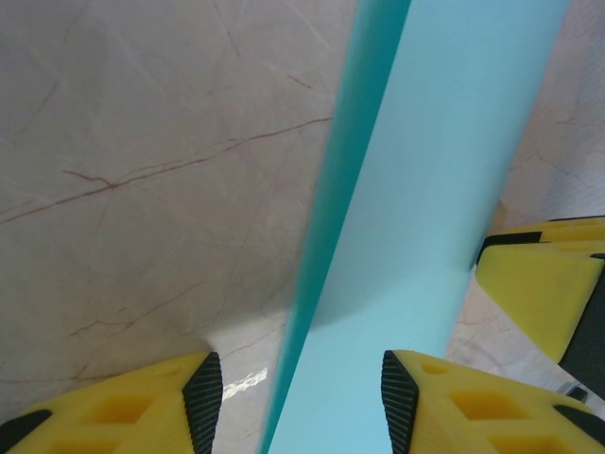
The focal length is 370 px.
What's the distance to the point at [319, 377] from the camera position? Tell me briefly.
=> Roughly 118 millimetres from the viewpoint.
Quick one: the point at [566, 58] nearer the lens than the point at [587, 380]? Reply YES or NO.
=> NO
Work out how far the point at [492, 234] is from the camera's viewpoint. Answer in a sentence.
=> The depth is 161 millimetres.
